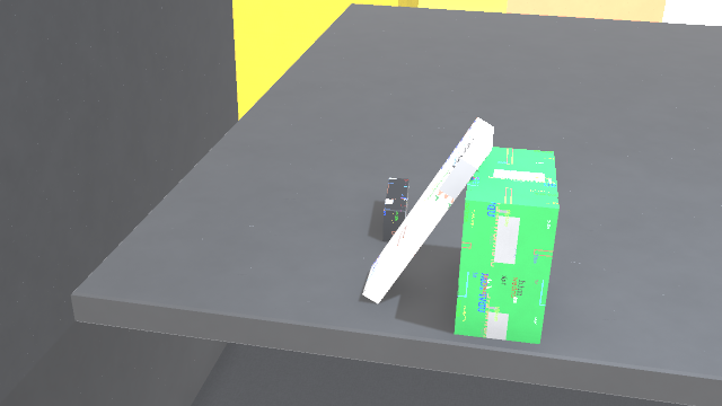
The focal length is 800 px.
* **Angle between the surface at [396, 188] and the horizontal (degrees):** 0
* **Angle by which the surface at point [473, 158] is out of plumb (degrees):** 0
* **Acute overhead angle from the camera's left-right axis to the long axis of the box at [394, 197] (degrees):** 84
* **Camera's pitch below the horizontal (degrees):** 26
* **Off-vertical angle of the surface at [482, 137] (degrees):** 62
